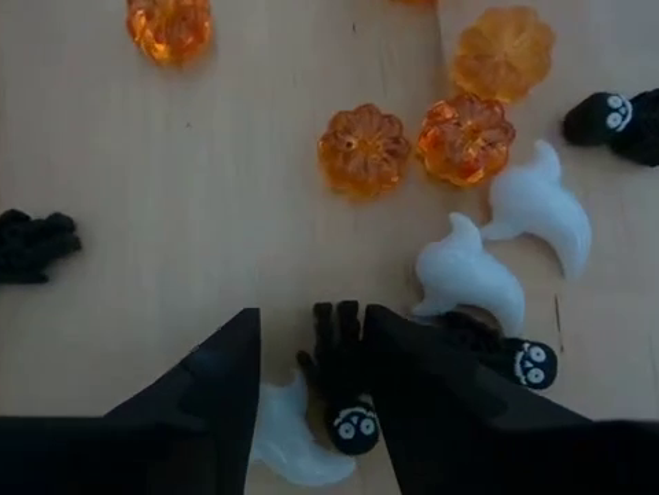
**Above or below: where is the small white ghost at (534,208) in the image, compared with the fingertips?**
above

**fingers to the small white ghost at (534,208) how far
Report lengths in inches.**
2.4

